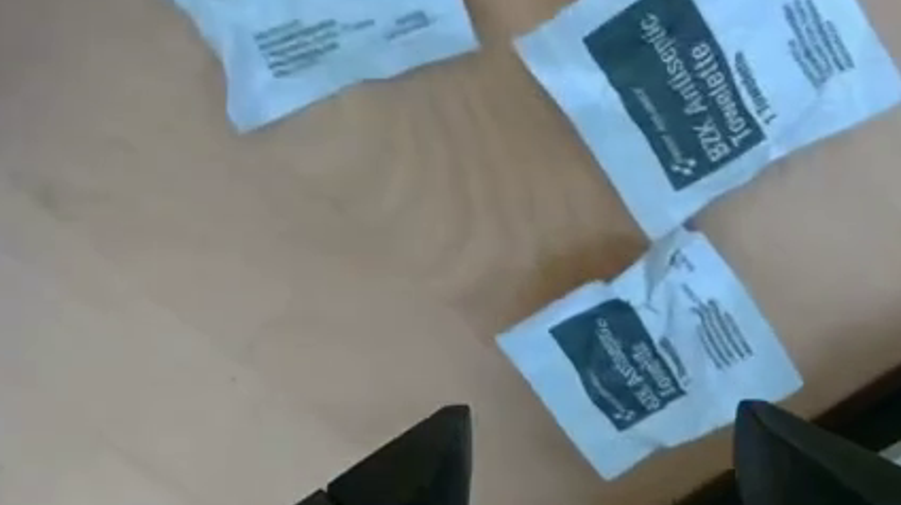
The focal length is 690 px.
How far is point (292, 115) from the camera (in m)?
0.136
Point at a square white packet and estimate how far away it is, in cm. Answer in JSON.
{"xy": [642, 357], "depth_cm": 15.7}
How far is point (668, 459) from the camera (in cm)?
17.9
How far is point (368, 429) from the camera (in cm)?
17.4
